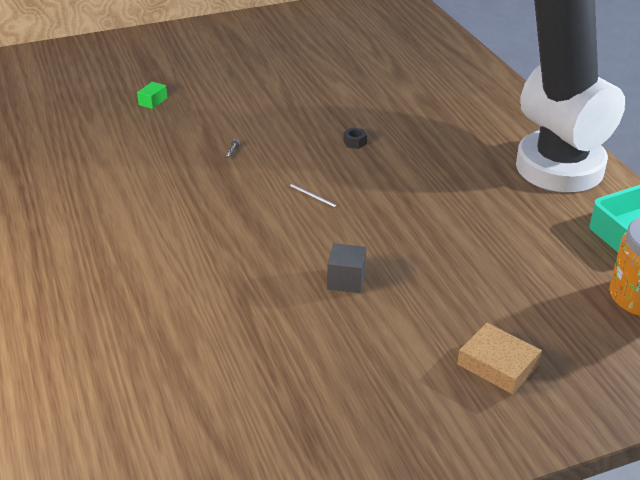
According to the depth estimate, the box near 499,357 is 1.01 meters from the camera.
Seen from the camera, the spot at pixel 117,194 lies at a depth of 1.30 meters.
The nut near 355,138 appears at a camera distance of 1.39 meters.
